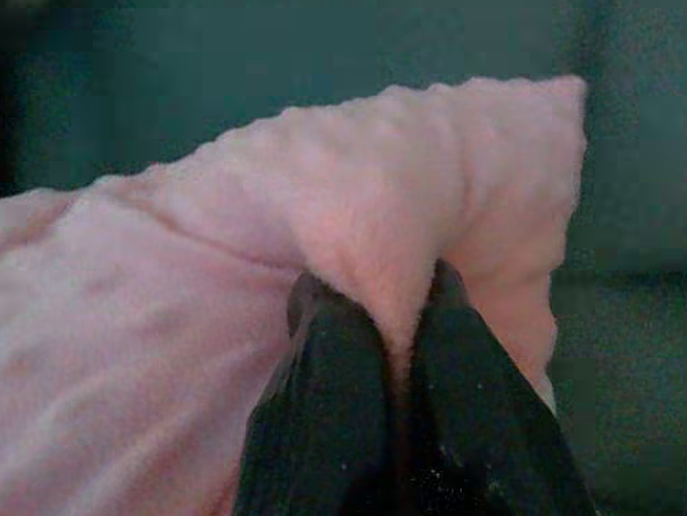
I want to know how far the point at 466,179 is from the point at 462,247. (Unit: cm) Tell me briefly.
The distance is about 1.5 cm.
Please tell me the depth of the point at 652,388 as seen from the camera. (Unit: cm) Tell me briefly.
Somewhere near 54.8 cm.
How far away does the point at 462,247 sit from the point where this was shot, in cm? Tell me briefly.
Somewhere near 11.6 cm.
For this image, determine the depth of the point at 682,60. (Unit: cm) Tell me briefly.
It's roughly 50.5 cm from the lens.
